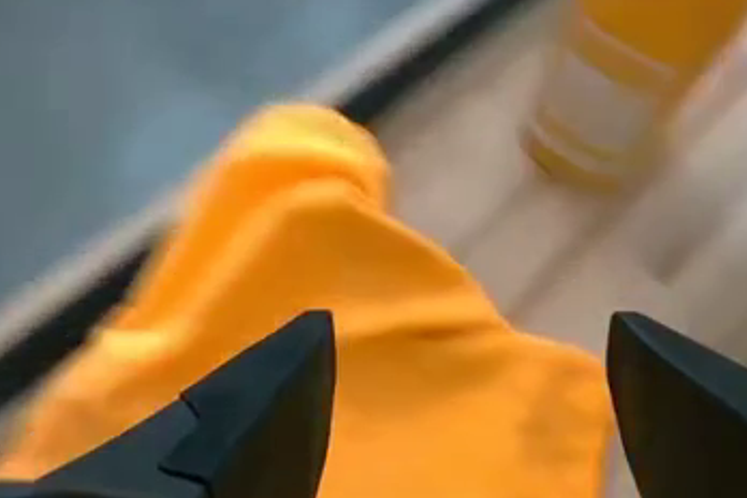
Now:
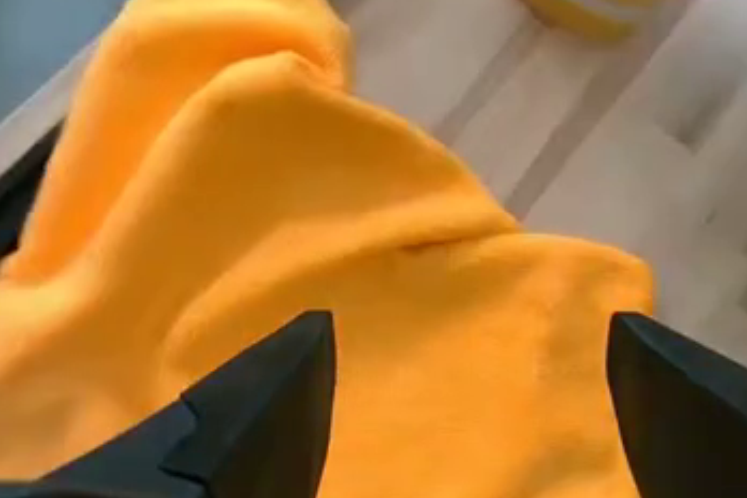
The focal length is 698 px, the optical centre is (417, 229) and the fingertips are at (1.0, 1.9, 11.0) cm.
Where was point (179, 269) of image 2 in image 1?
[244, 330]
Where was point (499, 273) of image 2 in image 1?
[490, 362]
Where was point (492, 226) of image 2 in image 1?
[487, 324]
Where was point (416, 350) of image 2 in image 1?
[418, 416]
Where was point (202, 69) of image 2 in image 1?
[279, 186]
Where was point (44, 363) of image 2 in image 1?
[138, 390]
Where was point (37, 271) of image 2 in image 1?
[143, 321]
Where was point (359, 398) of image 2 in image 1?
[366, 450]
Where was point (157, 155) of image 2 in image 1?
[242, 246]
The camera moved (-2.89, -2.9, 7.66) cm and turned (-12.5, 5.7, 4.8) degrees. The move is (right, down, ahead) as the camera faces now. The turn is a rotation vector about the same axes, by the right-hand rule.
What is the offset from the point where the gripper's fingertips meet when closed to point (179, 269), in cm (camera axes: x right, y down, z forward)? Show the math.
In image 1: (244, 330)
Lens distortion: small
Corrected for the turn = (244, 330) rotated by (12.5, -5.7, -4.8) degrees = (173, 195)
Disparity in y = 195 - 269 = -74 px
Pixels from centre = 195 - 229 = -34 px
Depth = (focal length * move down - pixels from centre * move ahead) / disparity = (698 * (-2.9) - (-34) * 7.66) / (-74) = (-2024.2 - (-260.44)) / (-74) = -1763.76 / (-74) = 23.8 cm
Right of the camera = (x - centre x) * depth / focal length = (179 - 417) * 23.8 / 698 = -8.1 cm
Down from the camera = (y - centre y) * depth / focal length = (269 - 229) * 23.8 / 698 = 1.4 cm
From the fingertips = (right, down, depth) - fingertips = (-8.1, 1.4, 23.8) - (1.0, 1.9, 11.0) = (-9.1, -0.5, 12.8) cm
Would closing now pinch that exact spot? no
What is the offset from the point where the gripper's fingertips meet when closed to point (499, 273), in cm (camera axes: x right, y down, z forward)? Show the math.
In image 1: (490, 362)
Lens distortion: small
Corrected for the turn = (490, 362) rotated by (12.5, -5.7, -4.8) degrees = (424, 204)
Disparity in x = 424 - 499 = -75 px
Pixels from centre = 424 - 417 = 7 px
Depth = (focal length * move right - pixels from centre * move ahead) / disparity = (698 * (-2.89) - 7 * 7.66) / (-75) = (-2017.22 - 53.62) / (-75) = -2070.84 / (-75) = 27.6 cm
Right of the camera = (x - centre x) * depth / focal length = (499 - 417) * 27.6 / 698 = 3.2 cm
Down from the camera = (y - centre y) * depth / focal length = (273 - 229) * 27.6 / 698 = 1.7 cm
From the fingertips = (right, down, depth) - fingertips = (3.2, 1.7, 27.6) - (1.0, 1.9, 11.0) = (2.2, -0.2, 16.6) cm
Would closing now pinch that exact spot? no
